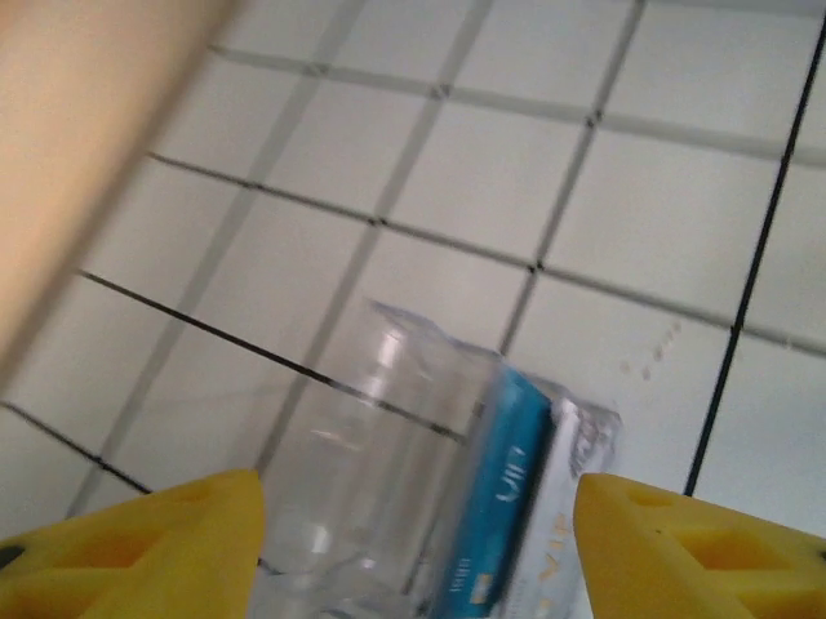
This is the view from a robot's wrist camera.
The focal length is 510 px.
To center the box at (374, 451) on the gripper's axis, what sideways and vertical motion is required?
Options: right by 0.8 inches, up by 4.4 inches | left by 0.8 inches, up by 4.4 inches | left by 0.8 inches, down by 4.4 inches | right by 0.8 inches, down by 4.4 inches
left by 0.8 inches, down by 4.4 inches
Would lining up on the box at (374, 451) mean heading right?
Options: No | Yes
No
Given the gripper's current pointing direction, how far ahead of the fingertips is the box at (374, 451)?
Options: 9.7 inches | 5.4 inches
5.4 inches
